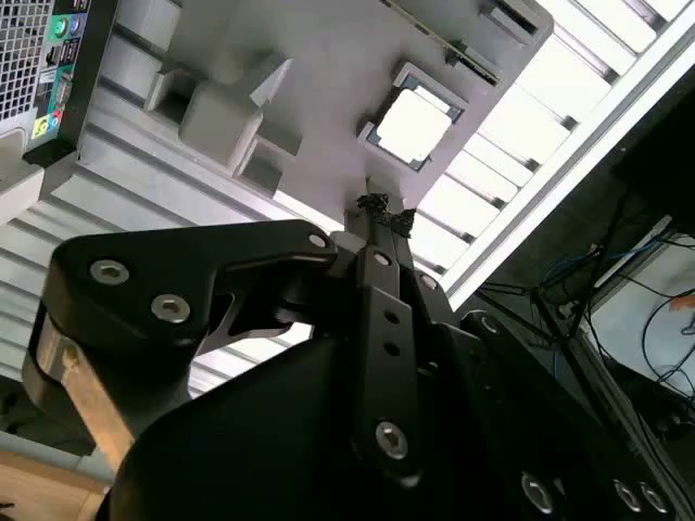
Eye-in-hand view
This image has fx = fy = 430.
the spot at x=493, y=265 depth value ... 15.6 in
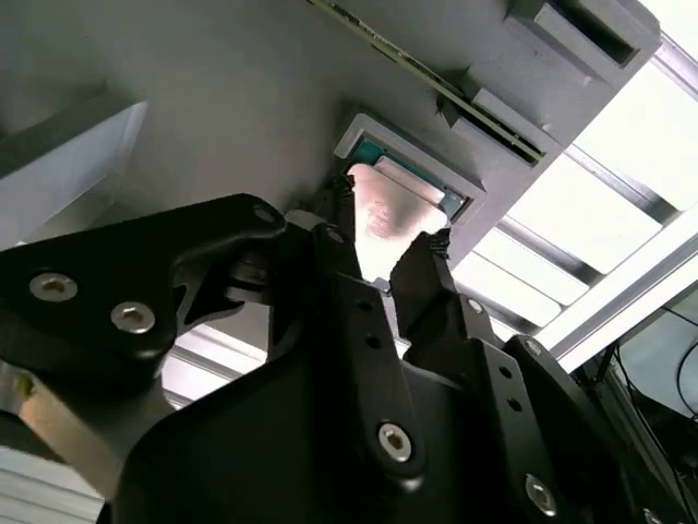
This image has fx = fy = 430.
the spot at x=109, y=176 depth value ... 6.9 in
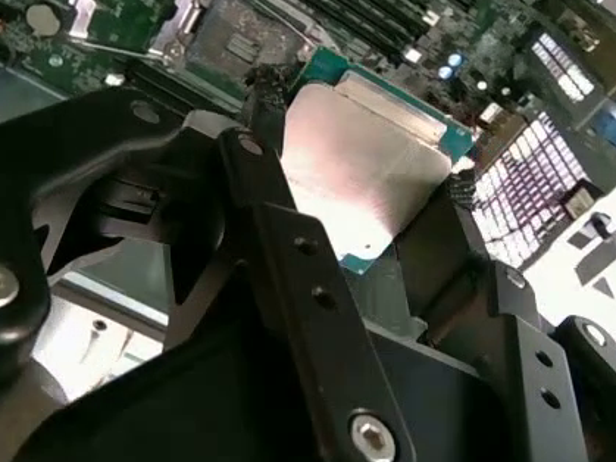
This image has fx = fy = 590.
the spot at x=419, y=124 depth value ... 5.4 in
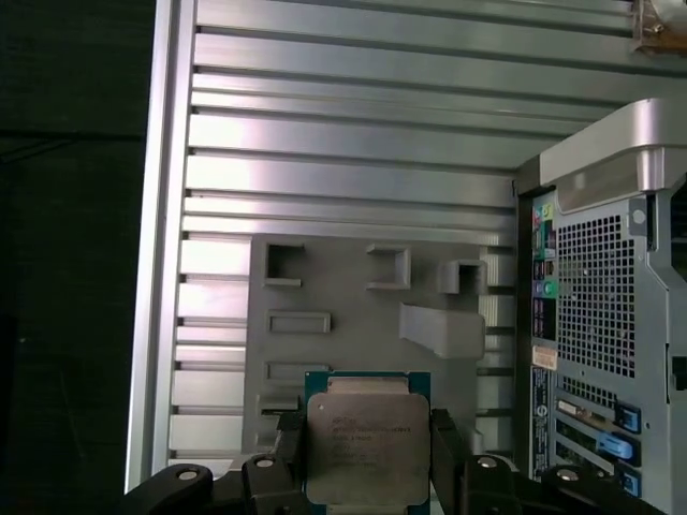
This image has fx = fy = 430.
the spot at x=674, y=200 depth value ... 11.1 in
